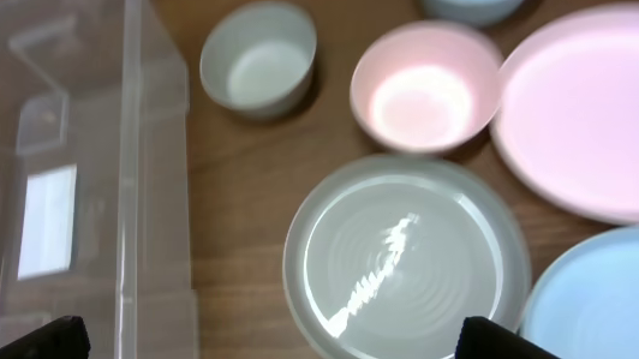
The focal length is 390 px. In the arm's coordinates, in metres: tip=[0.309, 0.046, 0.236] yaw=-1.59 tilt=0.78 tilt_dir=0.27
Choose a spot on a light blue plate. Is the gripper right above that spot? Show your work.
Light blue plate: at (607, 306)
Spot straight below the gripper: (348, 327)
Offset right in the image ≈ 0.185 m
Offset up in the image ≈ 0.016 m
Image right, in the arm's axes = (cos(yaw), sin(yaw)) = (cos(-1.59), sin(-1.59)) = (-0.019, -1.000)
Image up, in the arm's axes = (-sin(yaw), cos(yaw)) = (1.000, -0.019)
Move = offset right × image right + offset up × image up = 0.185 × (-0.019, -1.000) + 0.016 × (1.000, -0.019) = (0.012, -0.185) m
Goal = tip + move = (0.309, 0.046) + (0.012, -0.185) = (0.321, -0.139) m
Distance to move = √(0.012² + (-0.185)²) = 0.185 m
Lined up (within 0.02 m)? 0.185 ≥ 0.02, so no
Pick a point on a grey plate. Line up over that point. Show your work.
Grey plate: at (404, 270)
Spot straight below the gripper: (348, 327)
Offset right in the image ≈ 0.048 m
Offset up in the image ≈ 0.046 m
Image right, in the arm's axes = (cos(yaw), sin(yaw)) = (cos(-1.59), sin(-1.59)) = (-0.019, -1.000)
Image up, in the arm's axes = (-sin(yaw), cos(yaw)) = (1.000, -0.019)
Move = offset right × image right + offset up × image up = 0.048 × (-0.019, -1.000) + 0.046 × (1.000, -0.019) = (0.045, -0.049) m
Goal = tip + move = (0.309, 0.046) + (0.045, -0.049) = (0.354, -0.003) m
Distance to move = √(0.045² + (-0.049)²) = 0.067 m
Lined up before moving (within 0.02 m)? 0.067 ≥ 0.02, so no
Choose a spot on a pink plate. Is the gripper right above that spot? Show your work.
Pink plate: at (596, 102)
Spot straight below the gripper: (348, 327)
Offset right in the image ≈ 0.216 m
Offset up in the image ≈ 0.180 m
Image right, in the arm's axes = (cos(yaw), sin(yaw)) = (cos(-1.59), sin(-1.59)) = (-0.019, -1.000)
Image up, in the arm's axes = (-sin(yaw), cos(yaw)) = (1.000, -0.019)
Move = offset right × image right + offset up × image up = 0.216 × (-0.019, -1.000) + 0.180 × (1.000, -0.019) = (0.176, -0.219) m
Goal = tip + move = (0.309, 0.046) + (0.176, -0.219) = (0.485, -0.173) m
Distance to move = √(0.176² + (-0.219)²) = 0.281 m
Lined up (within 0.02 m)? 0.281 ≥ 0.02, so no
